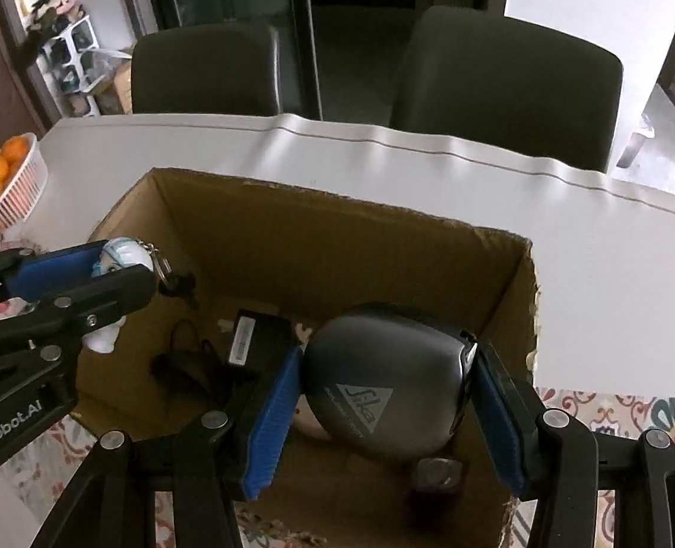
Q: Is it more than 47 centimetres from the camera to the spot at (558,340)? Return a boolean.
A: false
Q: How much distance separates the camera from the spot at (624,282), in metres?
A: around 0.291 metres
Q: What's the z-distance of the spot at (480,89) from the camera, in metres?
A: around 0.502 metres
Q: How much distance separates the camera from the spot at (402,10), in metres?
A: around 2.419 metres
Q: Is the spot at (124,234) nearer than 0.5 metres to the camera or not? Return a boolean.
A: true
